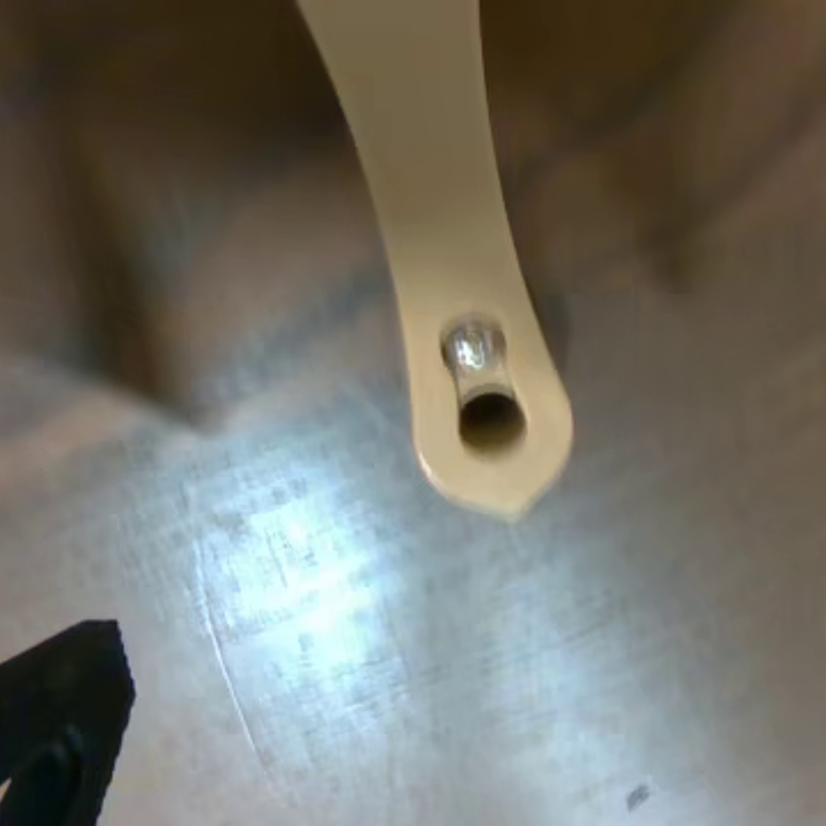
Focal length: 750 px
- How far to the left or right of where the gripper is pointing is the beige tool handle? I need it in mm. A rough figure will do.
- left 10mm
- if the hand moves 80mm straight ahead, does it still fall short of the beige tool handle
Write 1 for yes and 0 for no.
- 0
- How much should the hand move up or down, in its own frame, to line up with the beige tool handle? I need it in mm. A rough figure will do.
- up 74mm
